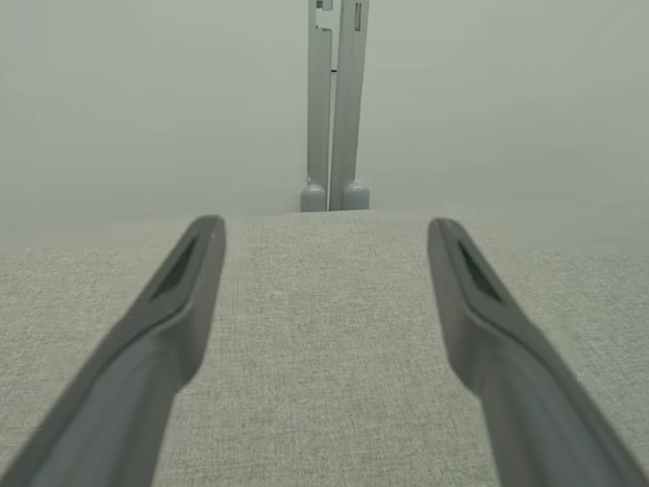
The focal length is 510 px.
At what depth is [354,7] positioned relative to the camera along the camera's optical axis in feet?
2.141

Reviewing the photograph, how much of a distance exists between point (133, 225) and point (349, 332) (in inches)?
8.72

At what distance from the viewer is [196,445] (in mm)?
240

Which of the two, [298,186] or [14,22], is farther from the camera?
[298,186]

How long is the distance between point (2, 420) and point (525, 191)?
80.2 cm

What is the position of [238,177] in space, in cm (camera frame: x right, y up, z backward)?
(-13.0, 10.0, -75.5)

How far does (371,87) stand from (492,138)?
21.7 centimetres

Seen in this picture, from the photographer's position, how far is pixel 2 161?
0.674 meters

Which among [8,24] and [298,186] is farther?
[298,186]

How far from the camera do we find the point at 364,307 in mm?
326

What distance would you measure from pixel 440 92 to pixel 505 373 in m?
0.718

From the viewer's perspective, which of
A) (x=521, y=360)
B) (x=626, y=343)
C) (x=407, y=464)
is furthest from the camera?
(x=626, y=343)

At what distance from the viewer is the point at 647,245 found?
0.410 meters

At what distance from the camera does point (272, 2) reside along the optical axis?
0.632 meters

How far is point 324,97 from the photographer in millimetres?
713

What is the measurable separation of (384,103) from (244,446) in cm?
59.0

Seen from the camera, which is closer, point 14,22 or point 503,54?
point 14,22

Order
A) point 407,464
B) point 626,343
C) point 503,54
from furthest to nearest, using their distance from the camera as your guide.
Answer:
point 503,54 → point 626,343 → point 407,464

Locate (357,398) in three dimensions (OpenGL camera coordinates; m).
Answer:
(0.017, -0.079, -0.266)

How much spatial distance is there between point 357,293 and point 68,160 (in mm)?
539

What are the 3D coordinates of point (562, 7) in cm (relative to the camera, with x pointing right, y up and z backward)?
(33.6, 33.4, -69.9)

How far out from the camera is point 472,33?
697mm

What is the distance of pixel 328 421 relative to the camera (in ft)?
0.833
